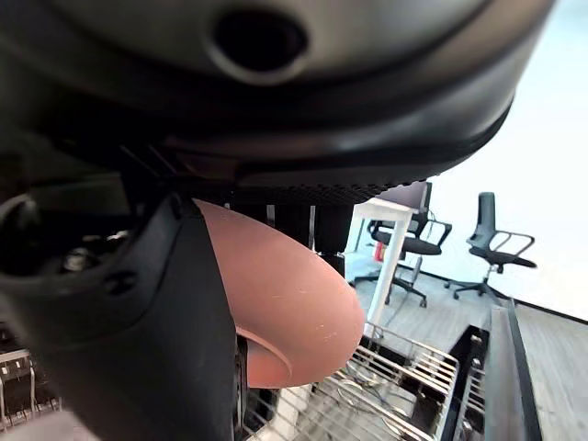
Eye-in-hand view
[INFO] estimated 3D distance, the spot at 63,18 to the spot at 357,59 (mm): 40
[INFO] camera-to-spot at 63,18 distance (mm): 35
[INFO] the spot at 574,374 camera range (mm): 1451
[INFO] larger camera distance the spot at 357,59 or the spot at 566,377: spot at 566,377
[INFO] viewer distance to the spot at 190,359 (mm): 62
